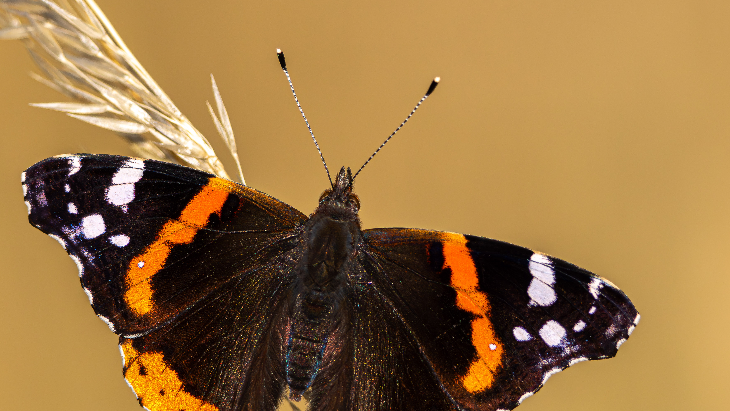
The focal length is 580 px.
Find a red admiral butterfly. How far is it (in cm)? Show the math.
Location: (315, 314)
Edges: (31, 222), (609, 356)
Span in the image = √((609 − 31)² + (356 − 222)²) = 593 px
True span ≈ 5.6 cm
Distance from the camera = focal length × true span ÷ span in the image = 580 × 5.6 ÷ 593 = 5.5 cm
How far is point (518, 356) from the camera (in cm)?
5.2
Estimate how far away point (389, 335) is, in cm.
5.8
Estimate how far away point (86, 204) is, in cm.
5.1
